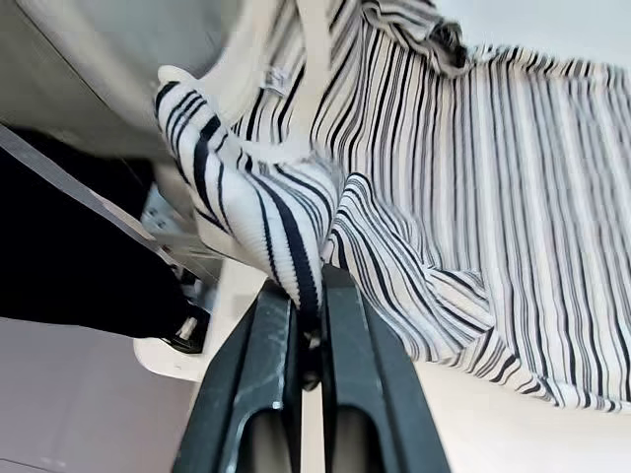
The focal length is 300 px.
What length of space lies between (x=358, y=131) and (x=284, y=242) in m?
0.198

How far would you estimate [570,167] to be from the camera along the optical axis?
25.0 centimetres

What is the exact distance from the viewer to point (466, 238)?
215 mm

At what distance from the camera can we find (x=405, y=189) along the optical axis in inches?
8.88

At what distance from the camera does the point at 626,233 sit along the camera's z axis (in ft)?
0.743

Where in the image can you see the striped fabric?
(287,247)

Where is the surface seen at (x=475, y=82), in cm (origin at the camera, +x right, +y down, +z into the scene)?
(15.1, -16.1, 28.1)

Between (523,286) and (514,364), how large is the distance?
5.3 centimetres

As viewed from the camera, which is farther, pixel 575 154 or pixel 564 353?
pixel 575 154

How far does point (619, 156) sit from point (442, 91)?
0.158 m

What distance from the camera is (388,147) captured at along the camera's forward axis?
23.9cm

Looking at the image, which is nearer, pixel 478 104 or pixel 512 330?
pixel 512 330

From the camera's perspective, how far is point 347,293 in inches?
2.78

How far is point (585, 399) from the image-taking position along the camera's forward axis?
0.188 meters

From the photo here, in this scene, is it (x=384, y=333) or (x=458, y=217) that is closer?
(x=384, y=333)

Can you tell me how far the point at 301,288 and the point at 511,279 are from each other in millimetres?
191

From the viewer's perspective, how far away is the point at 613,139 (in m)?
0.255

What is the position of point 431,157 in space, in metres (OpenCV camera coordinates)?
(0.094, -0.078, 0.242)
